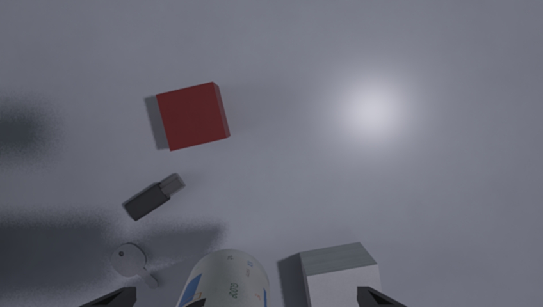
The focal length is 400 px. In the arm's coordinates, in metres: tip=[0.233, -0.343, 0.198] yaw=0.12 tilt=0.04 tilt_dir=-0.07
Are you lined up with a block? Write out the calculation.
Block: pixel (338, 274)
Spot straight below the gripper: (252, 202)
Error right in the image ≈ 0.057 m
Error up in the image ≈ -0.039 m
Image right, in the arm's axes = (cos(yaw), sin(yaw)) = (cos(0.12), sin(0.12)) = (0.993, 0.120)
Image up, in the arm's axes = (-sin(yaw), cos(yaw)) = (-0.120, 0.993)
Move = error right × image right + error up × image up = 0.057 × (0.993, 0.120) + (-0.039) × (-0.120, 0.993) = (0.061, -0.032) m
Target = tip + move = (0.233, -0.343) + (0.061, -0.032) = (0.294, -0.375) m
Length of the move = √(0.061² + (-0.032)²) = 0.069 m
Lined up (within 0.02 m)? 0.069 ≥ 0.02, so no
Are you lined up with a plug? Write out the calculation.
Plug: pixel (153, 197)
Spot straight below the gripper: (252, 202)
Error right in the image ≈ -0.072 m
Error up in the image ≈ 0.007 m
Image right, in the arm's axes = (cos(yaw), sin(yaw)) = (cos(0.12), sin(0.12)) = (0.993, 0.120)
Image up, in the arm's axes = (-sin(yaw), cos(yaw)) = (-0.120, 0.993)
Move = error right × image right + error up × image up = -0.072 × (0.993, 0.120) + 0.007 × (-0.120, 0.993) = (-0.072, -0.002) m
Target = tip + move = (0.233, -0.343) + (-0.072, -0.002) = (0.161, -0.345) m
Length of the move = √((-0.072)² + (-0.002)²) = 0.072 m
Lined up (within 0.02 m)? 0.072 ≥ 0.02, so no
